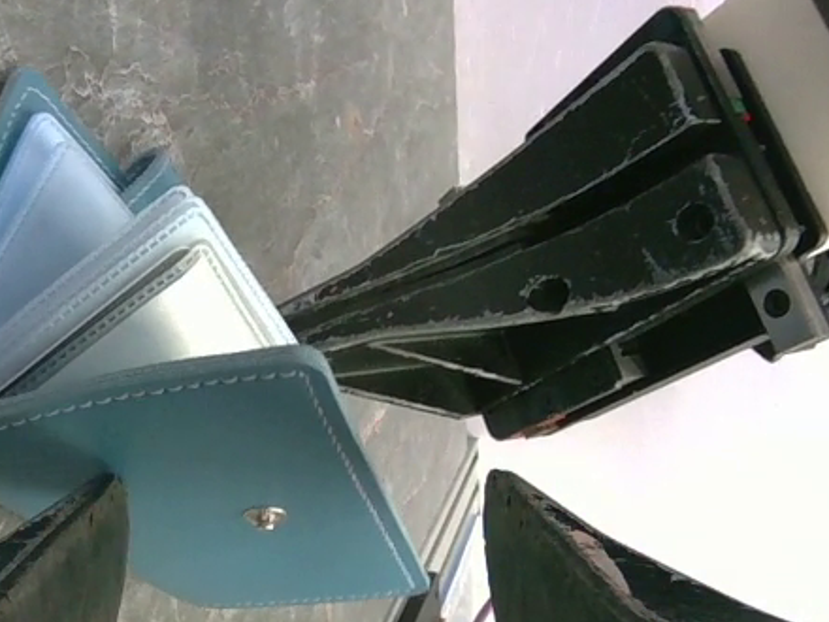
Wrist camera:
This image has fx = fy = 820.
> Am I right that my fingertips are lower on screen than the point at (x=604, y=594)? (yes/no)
no
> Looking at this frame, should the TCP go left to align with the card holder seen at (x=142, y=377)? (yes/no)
yes
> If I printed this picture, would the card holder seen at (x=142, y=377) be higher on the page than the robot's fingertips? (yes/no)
yes
